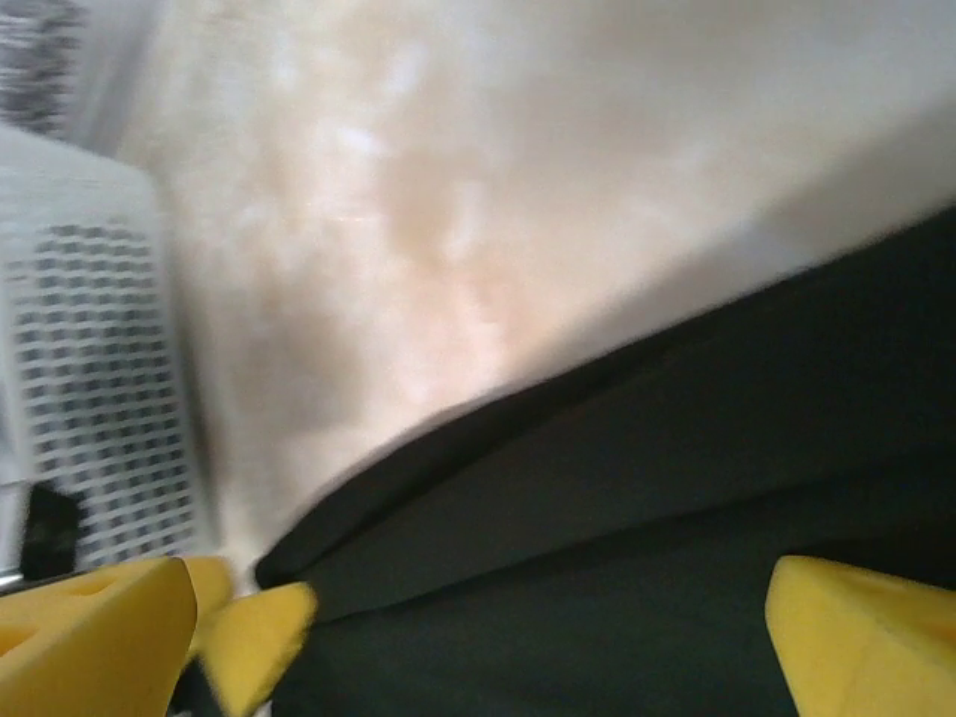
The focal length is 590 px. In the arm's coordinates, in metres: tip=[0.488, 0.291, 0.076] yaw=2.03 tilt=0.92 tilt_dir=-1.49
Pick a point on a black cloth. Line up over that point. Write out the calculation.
Black cloth: pixel (562, 553)
Spot straight below the gripper: (656, 511)
Error right in the image: about -0.028 m
Error up in the image: about -0.021 m
Image right, in the arm's axes = (cos(yaw), sin(yaw)) = (cos(2.03), sin(2.03)) = (-0.443, 0.896)
Image up, in the arm's axes = (-sin(yaw), cos(yaw)) = (-0.896, -0.443)
Move = error right * image right + error up * image up = -0.028 * (-0.443, 0.896) + (-0.021) * (-0.896, -0.443) = (0.031, -0.016) m
Target = tip + move = (0.488, 0.291) + (0.031, -0.016) = (0.519, 0.275) m
Length of the move = sqrt(0.031^2 + (-0.016)^2) = 0.035 m
Lined up before the move (within 0.02 m)? 0.035 >= 0.02, so no
